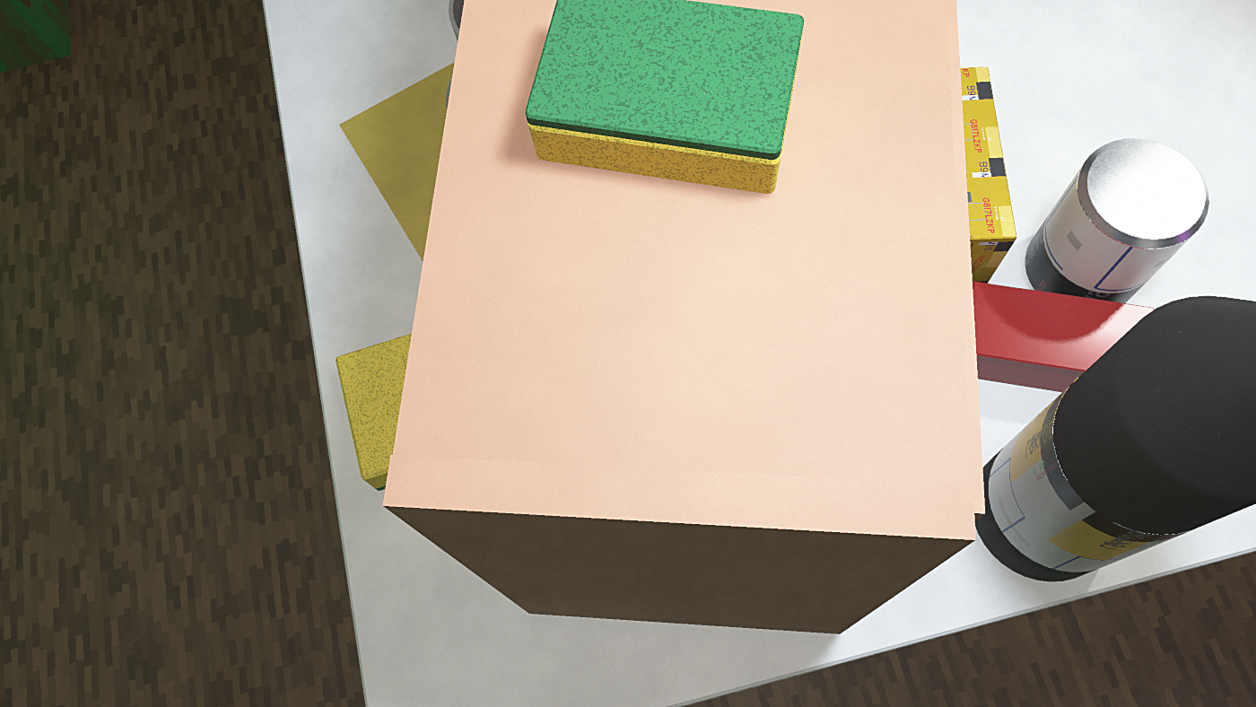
camera-to-spot at pixel [1038, 200] distance	71 centimetres.
foreground pick, the can located at [1118, 222] vs the sponge located at [667, 90]	The sponge.
distance camera to the spot at pixel [246, 528]	149 centimetres.
nearest pick (the spot at pixel [65, 463], the block located at [1043, 334])	The block located at [1043, 334].
depth diff the spot at pixel [77, 191] - the spot at pixel [571, 137]	137 centimetres.
